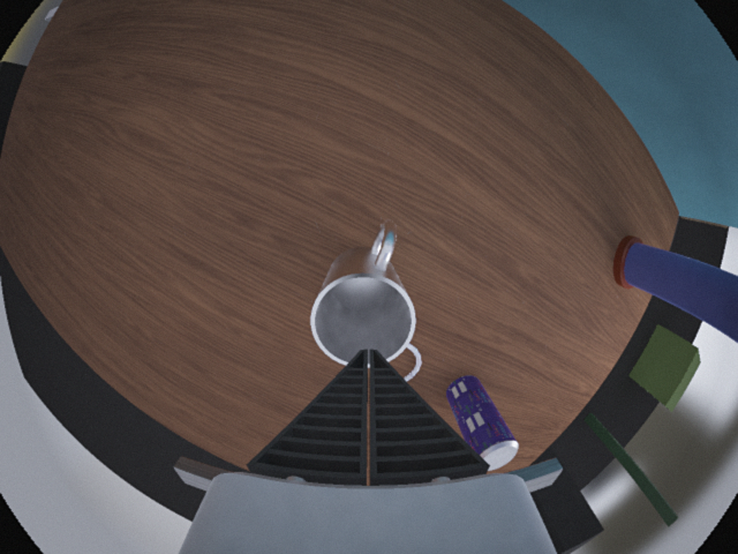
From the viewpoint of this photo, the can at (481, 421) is 0.250 m away.
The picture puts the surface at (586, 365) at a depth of 0.355 m.
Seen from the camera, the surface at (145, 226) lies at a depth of 0.266 m.
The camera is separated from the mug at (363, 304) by 0.300 m.
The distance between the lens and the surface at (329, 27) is 0.212 m.
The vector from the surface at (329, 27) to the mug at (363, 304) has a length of 0.339 m.
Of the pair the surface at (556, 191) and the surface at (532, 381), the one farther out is the surface at (532, 381).
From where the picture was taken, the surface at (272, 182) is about 0.264 m away.
